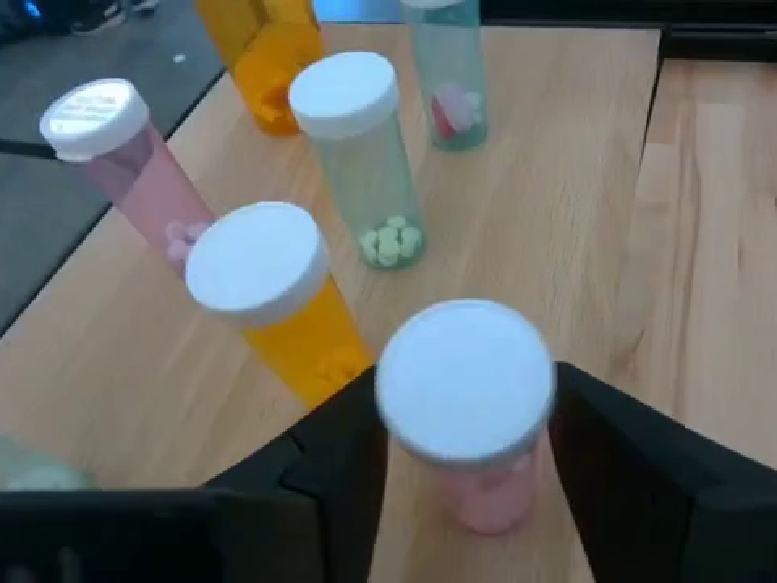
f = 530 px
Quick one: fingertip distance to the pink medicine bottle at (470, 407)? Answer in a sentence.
The pink medicine bottle at (470, 407) is located 2.8 cm from the end effector's fingertips.
